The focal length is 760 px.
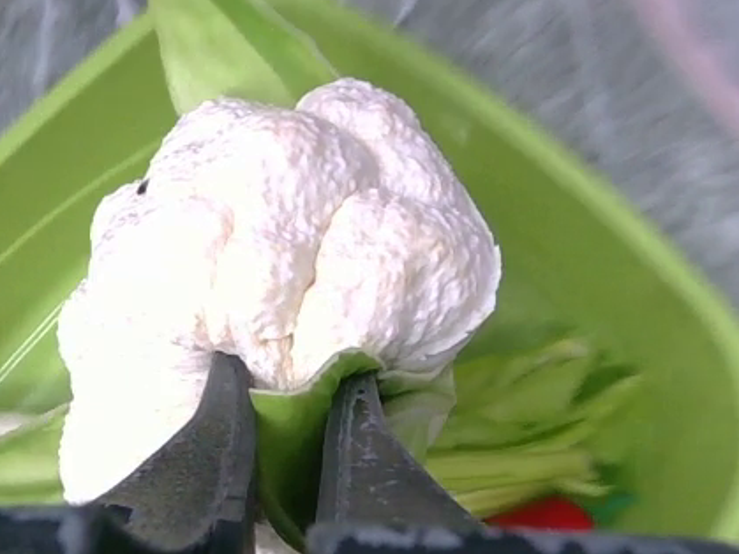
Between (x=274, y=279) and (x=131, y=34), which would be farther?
(x=131, y=34)

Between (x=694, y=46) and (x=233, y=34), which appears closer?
(x=233, y=34)

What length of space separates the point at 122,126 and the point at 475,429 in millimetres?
185

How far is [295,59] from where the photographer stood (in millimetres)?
174

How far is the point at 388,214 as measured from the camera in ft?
0.459

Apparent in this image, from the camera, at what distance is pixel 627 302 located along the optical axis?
0.286 metres

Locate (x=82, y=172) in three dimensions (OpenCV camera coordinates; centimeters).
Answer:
(-11.7, -4.3, 30.6)

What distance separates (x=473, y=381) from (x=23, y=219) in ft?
0.620

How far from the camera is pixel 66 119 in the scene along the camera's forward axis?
0.913ft

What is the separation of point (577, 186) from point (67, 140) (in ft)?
0.620

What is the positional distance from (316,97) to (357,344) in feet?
0.195

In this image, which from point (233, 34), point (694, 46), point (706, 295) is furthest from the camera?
point (694, 46)

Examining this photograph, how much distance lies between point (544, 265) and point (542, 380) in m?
0.051

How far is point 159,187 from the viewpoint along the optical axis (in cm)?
14.4

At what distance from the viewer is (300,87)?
0.169 meters

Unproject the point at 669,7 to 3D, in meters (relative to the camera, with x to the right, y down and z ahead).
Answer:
(0.140, -0.126, 0.362)

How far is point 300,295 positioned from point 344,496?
0.058 metres

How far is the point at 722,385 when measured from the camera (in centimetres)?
25.6

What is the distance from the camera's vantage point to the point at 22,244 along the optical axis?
12.05 inches

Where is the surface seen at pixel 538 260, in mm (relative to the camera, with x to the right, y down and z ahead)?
(69, -7, 314)

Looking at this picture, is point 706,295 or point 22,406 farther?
point 22,406

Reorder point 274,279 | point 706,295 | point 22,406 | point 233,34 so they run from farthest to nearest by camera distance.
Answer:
point 22,406 > point 706,295 > point 233,34 > point 274,279

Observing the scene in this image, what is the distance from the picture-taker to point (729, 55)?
1.169 ft
